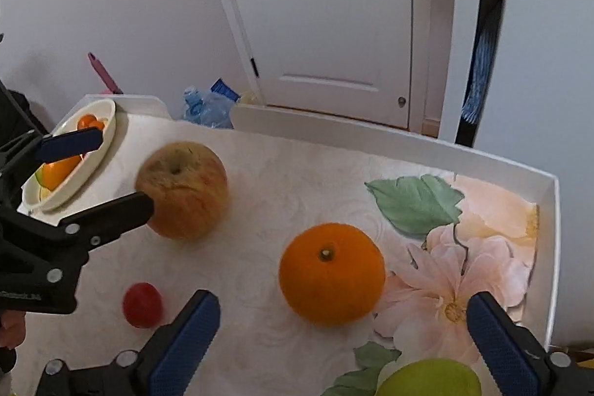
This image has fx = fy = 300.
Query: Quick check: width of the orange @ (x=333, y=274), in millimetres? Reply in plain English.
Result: The true width of the orange @ (x=333, y=274) is 53 millimetres.
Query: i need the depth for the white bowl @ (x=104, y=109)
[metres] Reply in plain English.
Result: The camera sees the white bowl @ (x=104, y=109) at a depth of 0.312 metres.
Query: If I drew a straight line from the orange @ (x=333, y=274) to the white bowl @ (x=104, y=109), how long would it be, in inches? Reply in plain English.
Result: The direct distance between the orange @ (x=333, y=274) and the white bowl @ (x=104, y=109) works out to 16.4 inches.
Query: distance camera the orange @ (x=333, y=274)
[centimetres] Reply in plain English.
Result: Looking through the camera, the orange @ (x=333, y=274) is about 13.6 centimetres away.
